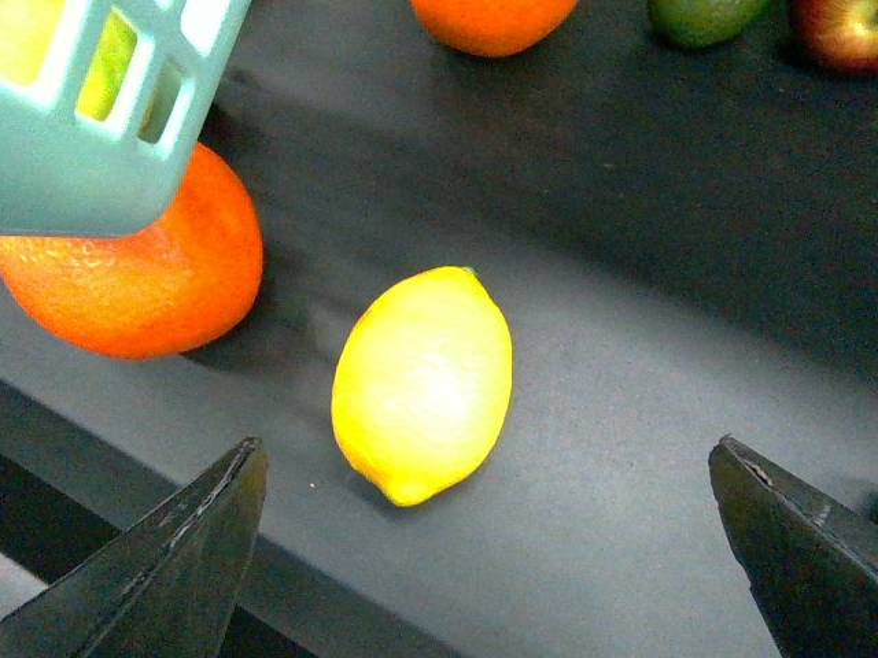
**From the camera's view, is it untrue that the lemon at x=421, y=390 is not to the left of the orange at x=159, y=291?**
No

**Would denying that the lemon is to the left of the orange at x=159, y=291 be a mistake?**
No

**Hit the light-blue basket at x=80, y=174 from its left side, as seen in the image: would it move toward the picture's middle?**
Yes

